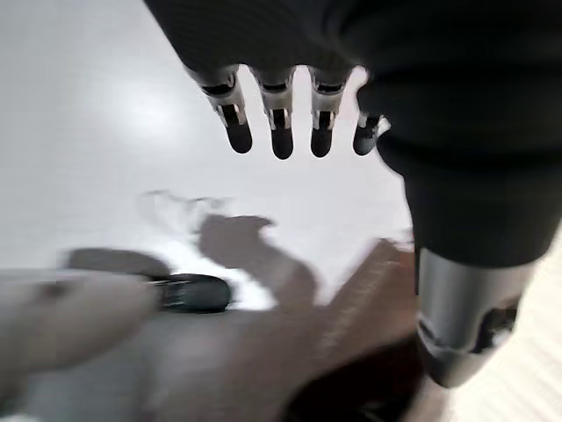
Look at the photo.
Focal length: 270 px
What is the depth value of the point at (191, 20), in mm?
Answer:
Around 76 mm.
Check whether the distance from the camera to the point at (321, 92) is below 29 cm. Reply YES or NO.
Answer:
YES.
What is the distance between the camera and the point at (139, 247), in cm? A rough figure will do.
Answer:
Around 51 cm.
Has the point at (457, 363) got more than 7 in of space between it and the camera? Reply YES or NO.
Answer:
NO.
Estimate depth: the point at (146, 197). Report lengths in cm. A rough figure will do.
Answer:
Around 52 cm.
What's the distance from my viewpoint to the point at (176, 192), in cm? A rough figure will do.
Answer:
Around 54 cm.
